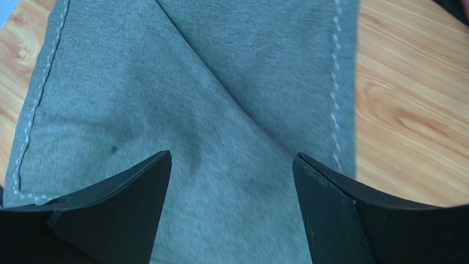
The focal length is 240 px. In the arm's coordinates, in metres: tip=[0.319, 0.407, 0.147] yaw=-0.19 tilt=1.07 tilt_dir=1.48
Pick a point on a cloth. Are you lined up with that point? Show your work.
Cloth: at (220, 99)
Going straight down, the gripper lands at: (251, 165)
Offset right in the picture ≈ -0.037 m
Offset up in the picture ≈ 0.080 m
Picture right, in the arm's axes = (cos(yaw), sin(yaw)) = (cos(-0.19), sin(-0.19)) = (0.982, -0.189)
Picture up, in the arm's axes = (-sin(yaw), cos(yaw)) = (0.189, 0.982)
Move = offset right · picture right + offset up · picture up = -0.037 · (0.982, -0.189) + 0.080 · (0.189, 0.982) = (-0.021, 0.086) m
Target = tip + move = (0.319, 0.407) + (-0.021, 0.086) = (0.298, 0.493) m
Length of the move = √((-0.021)² + 0.086²) = 0.089 m
Lined up (within 0.02 m)? 0.089 ≥ 0.02, so no
